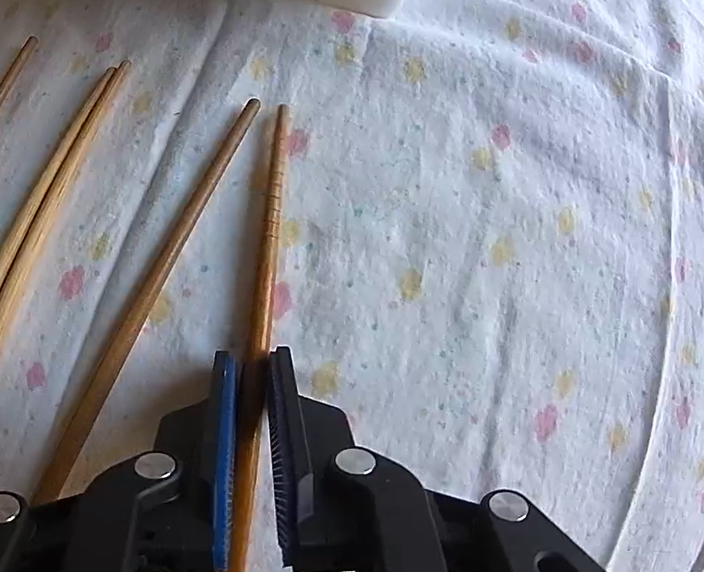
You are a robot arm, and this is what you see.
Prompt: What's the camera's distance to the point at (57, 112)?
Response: Close to 13.9 cm.

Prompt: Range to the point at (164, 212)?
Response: Estimated at 13.5 cm.

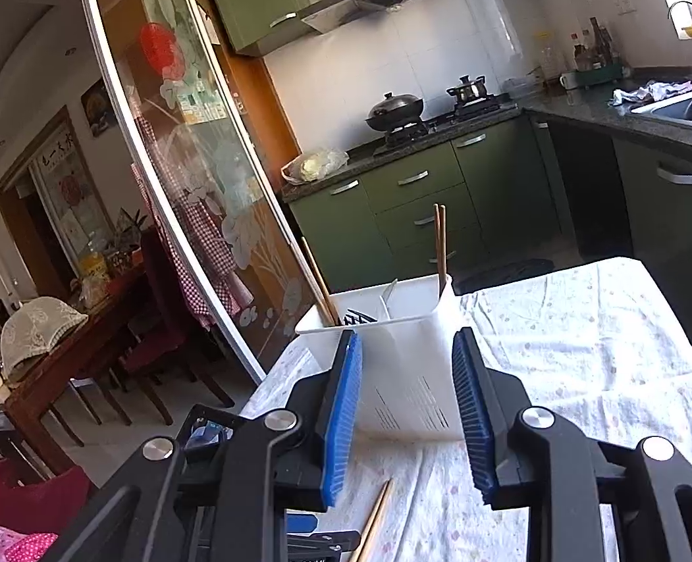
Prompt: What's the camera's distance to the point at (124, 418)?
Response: Close to 229.8 cm.

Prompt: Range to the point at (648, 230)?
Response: Estimated at 83.1 cm.

